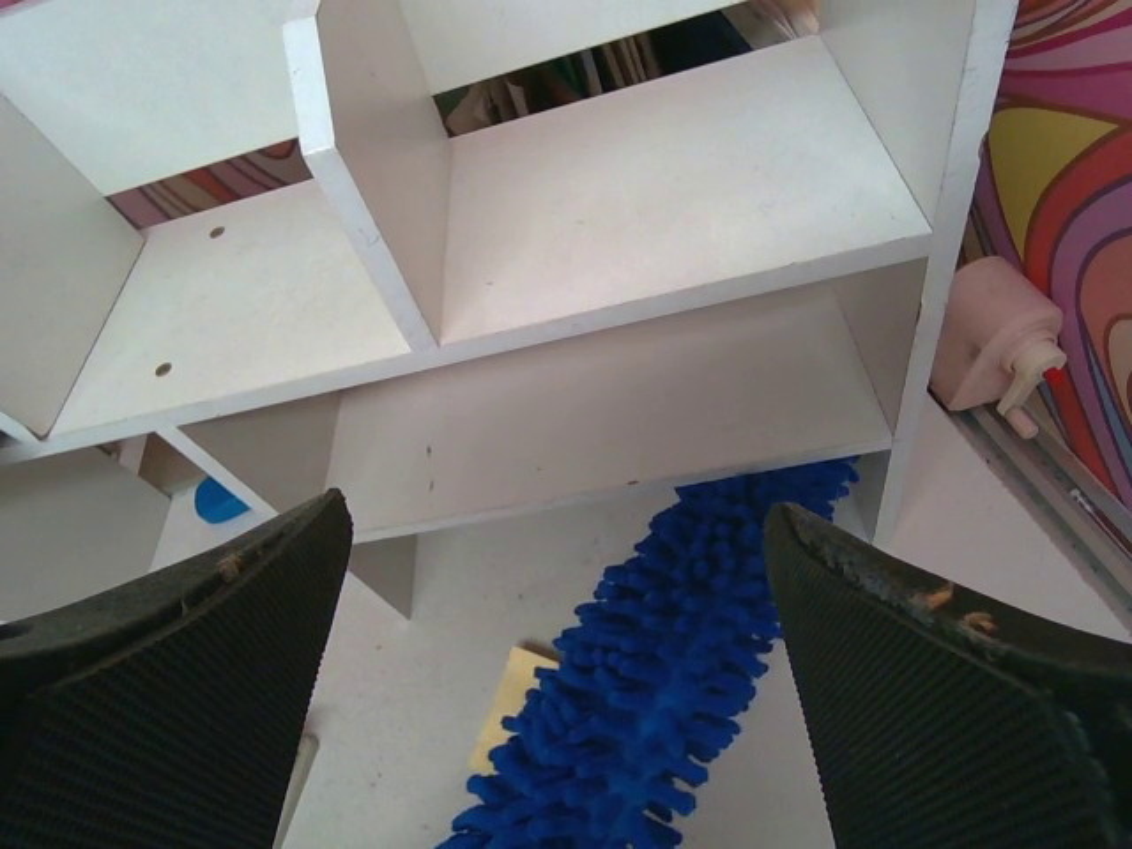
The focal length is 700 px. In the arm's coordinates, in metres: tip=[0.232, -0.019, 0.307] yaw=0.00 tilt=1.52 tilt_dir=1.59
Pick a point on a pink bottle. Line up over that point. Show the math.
Pink bottle: pixel (996, 352)
Spot straight below the gripper: (678, 729)
Gap right in the image ≈ 0.205 m
Gap up in the image ≈ 0.223 m
Image right, in the arm's axes = (cos(yaw), sin(yaw)) = (cos(0.00), sin(0.00)) = (1.000, 0.000)
Image up, in the arm's axes = (-sin(yaw), cos(yaw)) = (0.000, 1.000)
Move = gap right * image right + gap up * image up = 0.205 * (1.000, 0.000) + 0.223 * (0.000, 1.000) = (0.205, 0.223) m
Target = tip + move = (0.232, -0.019) + (0.205, 0.223) = (0.437, 0.204) m
Distance to move = sqrt(0.205^2 + 0.223^2) = 0.303 m
Lined up before the move (within 0.02 m)? 0.303 >= 0.02, so no
